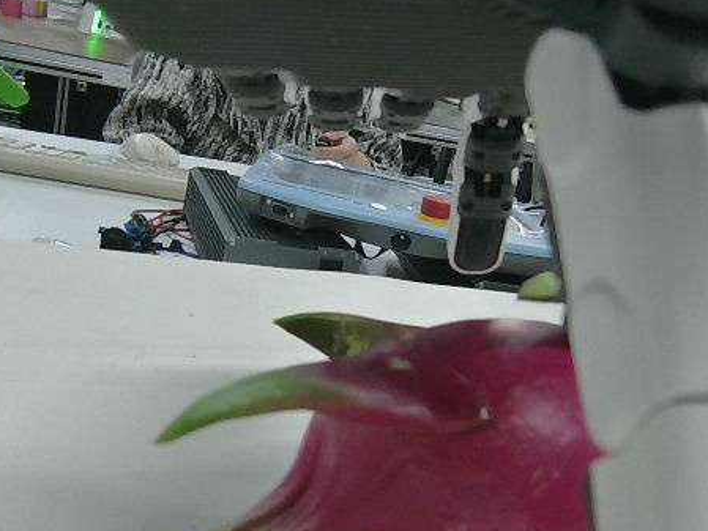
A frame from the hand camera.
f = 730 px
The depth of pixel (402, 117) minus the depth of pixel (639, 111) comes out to 10.8cm.
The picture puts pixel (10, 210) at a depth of 72.9cm.
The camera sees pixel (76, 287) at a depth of 35.6cm.
